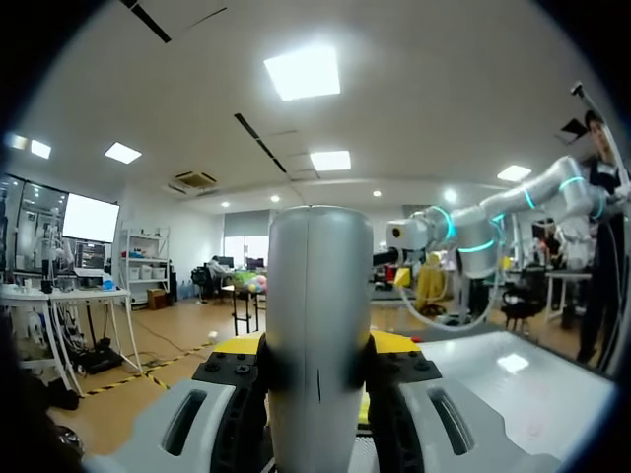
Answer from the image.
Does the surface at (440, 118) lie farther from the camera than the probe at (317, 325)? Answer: Yes
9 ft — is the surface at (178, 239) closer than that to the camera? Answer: No
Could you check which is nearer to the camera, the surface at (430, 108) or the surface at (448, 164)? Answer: Closer: the surface at (430, 108)
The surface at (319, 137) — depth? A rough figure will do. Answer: 8 ft, roughly.
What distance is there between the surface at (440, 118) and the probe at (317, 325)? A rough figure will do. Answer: Looks like 9 ft.
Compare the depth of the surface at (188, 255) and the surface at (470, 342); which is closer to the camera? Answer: Should be the surface at (470, 342).
